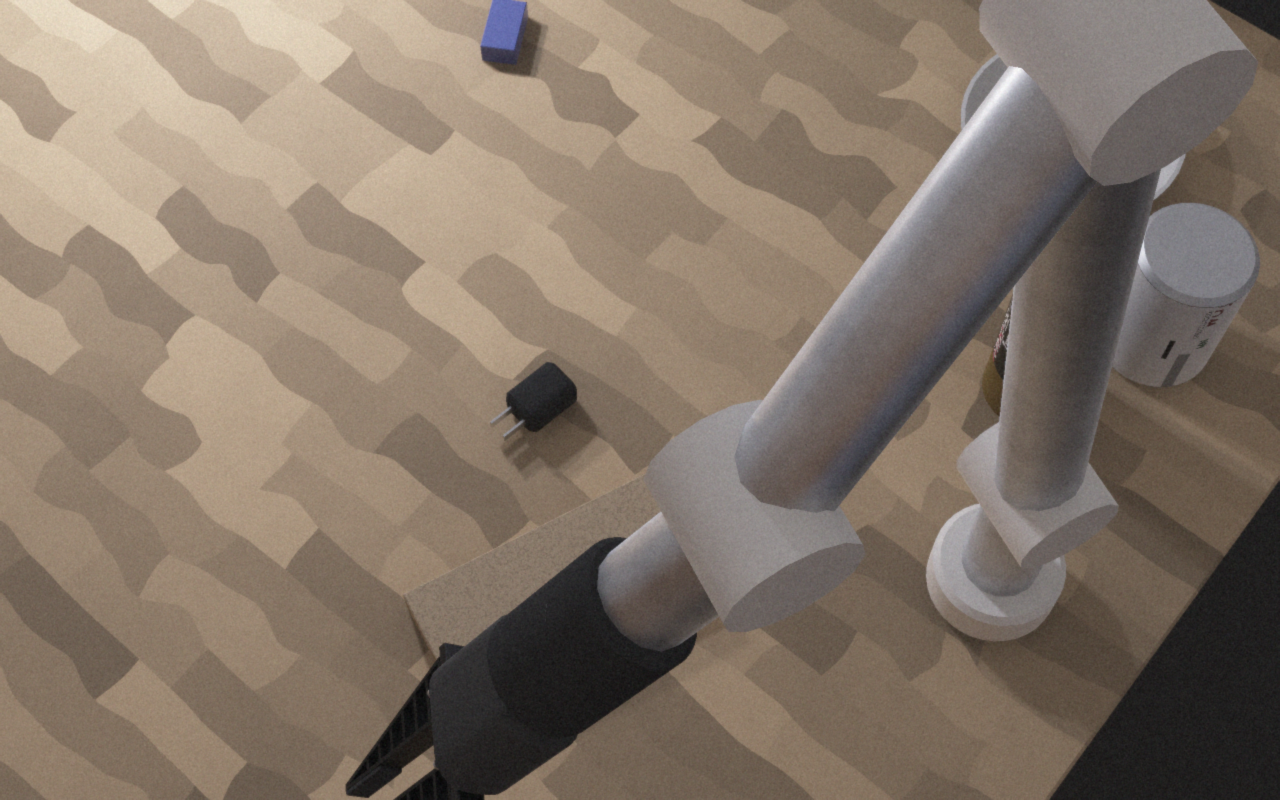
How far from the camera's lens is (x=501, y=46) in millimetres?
1216

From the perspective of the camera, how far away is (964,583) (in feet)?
3.311

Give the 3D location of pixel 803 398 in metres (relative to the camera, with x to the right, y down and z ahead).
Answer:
(0.058, -0.001, 0.603)

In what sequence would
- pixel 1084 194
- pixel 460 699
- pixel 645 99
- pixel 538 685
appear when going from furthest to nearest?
pixel 645 99 > pixel 460 699 > pixel 538 685 > pixel 1084 194

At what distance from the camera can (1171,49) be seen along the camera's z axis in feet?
1.668

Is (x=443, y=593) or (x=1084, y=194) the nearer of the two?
(x=1084, y=194)

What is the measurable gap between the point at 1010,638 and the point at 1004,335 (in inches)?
7.18

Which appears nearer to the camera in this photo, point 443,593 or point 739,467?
point 739,467

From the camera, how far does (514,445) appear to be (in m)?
1.091

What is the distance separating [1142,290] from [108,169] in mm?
697

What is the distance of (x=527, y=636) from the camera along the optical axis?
0.699m

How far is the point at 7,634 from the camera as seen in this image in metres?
1.035

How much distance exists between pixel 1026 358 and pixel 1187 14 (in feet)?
0.784

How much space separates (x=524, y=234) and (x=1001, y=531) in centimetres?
41.2

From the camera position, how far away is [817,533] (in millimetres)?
615

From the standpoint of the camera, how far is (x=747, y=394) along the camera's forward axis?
1.107 meters

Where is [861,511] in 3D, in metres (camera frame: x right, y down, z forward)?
(0.138, 0.070, 1.069)
